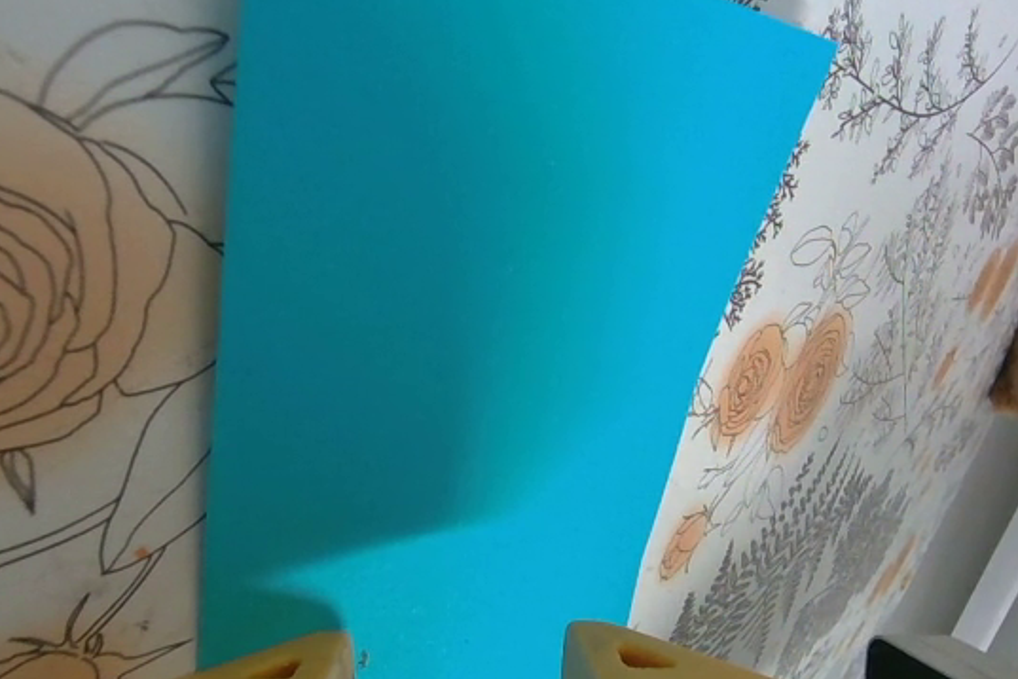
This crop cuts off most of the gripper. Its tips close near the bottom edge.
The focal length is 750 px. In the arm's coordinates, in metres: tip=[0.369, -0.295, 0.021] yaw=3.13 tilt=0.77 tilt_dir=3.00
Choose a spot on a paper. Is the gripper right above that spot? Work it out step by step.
Paper: pixel (488, 270)
Where the gripper would land: (404, 618)
Error right in the picture ≈ 0.014 m
Error up in the picture ≈ 0.046 m
Picture right, in the arm's axes = (cos(yaw), sin(yaw)) = (cos(3.13), sin(3.13)) = (-1.000, 0.012)
Picture up, in the arm's axes = (-sin(yaw), cos(yaw)) = (-0.012, -1.000)
Move = error right * picture right + error up * picture up = 0.014 * (-1.000, 0.012) + 0.046 * (-0.012, -1.000) = (-0.015, -0.046) m
Target = tip + move = (0.369, -0.295) + (-0.015, -0.046) = (0.354, -0.341) m
Distance to move = sqrt((-0.015)^2 + (-0.046)^2) = 0.048 m
Lined up (within 0.02 m)? 0.048 >= 0.02, so no
